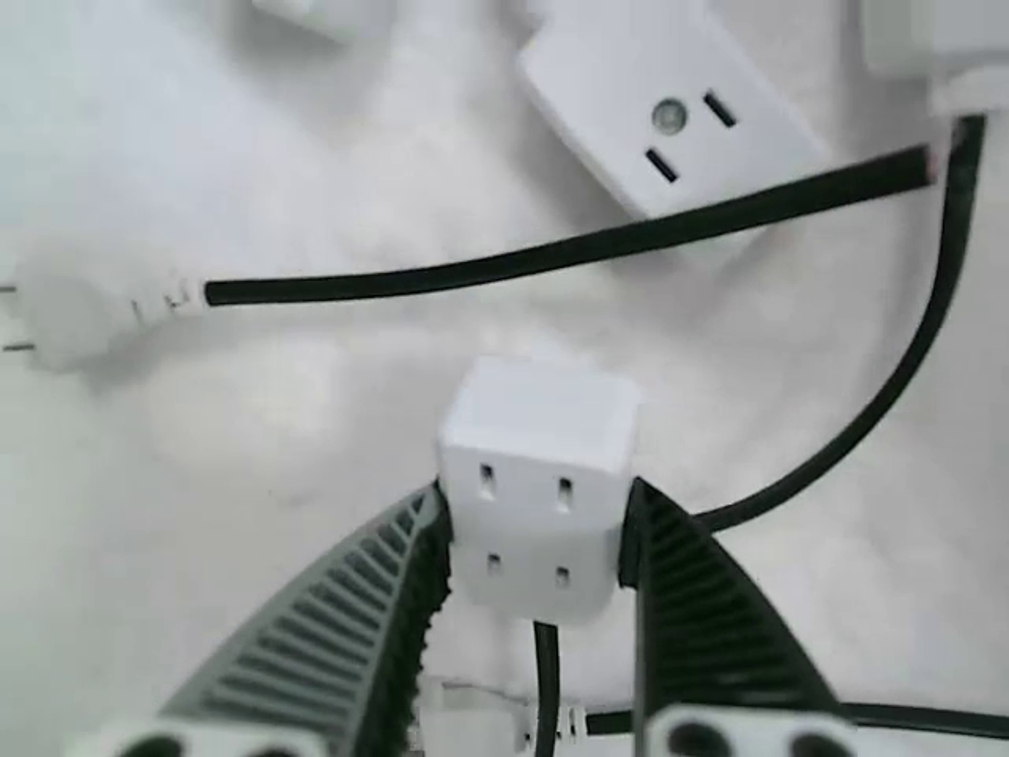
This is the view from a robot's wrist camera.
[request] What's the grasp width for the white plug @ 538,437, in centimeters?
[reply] around 3.0cm
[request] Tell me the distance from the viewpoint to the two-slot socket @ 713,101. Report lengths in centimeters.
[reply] around 10.7cm
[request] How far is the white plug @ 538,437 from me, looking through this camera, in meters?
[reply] around 0.111m
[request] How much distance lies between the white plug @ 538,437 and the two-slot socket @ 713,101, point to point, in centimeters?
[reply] around 5.7cm
